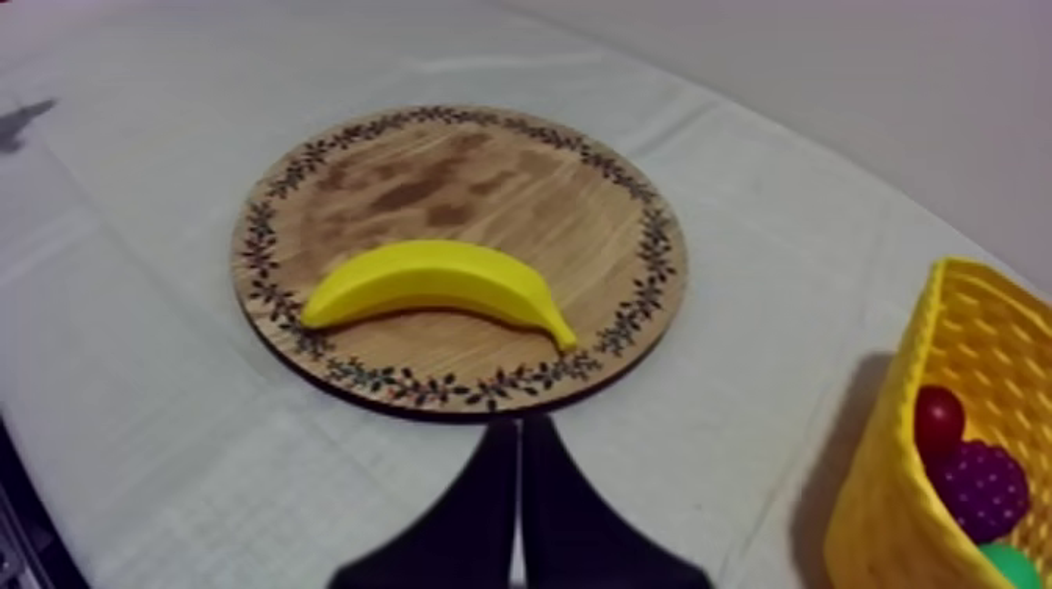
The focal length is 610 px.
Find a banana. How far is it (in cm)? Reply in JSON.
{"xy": [437, 282], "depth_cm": 32.9}
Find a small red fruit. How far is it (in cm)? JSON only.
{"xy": [936, 419], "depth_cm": 29.6}
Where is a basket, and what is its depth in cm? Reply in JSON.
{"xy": [893, 500], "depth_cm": 20.5}
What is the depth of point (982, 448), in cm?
27.7
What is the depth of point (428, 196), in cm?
42.0
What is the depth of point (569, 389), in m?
0.310
